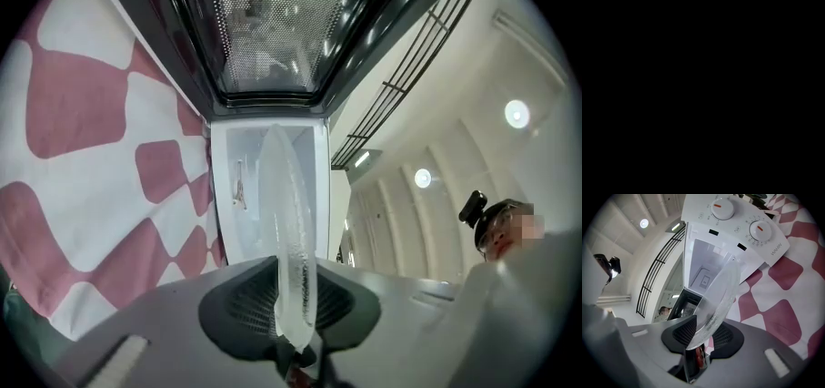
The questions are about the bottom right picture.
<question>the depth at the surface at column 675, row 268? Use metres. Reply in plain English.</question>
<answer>Depth: 2.69 metres.</answer>
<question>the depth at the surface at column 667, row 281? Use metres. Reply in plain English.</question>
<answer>Depth: 2.44 metres.</answer>
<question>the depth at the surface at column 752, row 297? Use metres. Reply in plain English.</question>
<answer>Depth: 0.15 metres.</answer>
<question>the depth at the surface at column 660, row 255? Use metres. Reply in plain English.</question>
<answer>Depth: 2.35 metres.</answer>
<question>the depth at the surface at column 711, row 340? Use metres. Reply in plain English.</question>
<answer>Depth: 0.23 metres.</answer>
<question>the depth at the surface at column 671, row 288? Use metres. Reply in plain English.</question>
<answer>Depth: 3.35 metres.</answer>
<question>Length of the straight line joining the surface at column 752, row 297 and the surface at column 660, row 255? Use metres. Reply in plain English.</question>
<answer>roughly 3.75 metres</answer>
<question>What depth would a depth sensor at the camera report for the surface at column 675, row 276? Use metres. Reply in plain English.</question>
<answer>About 3.22 metres.</answer>
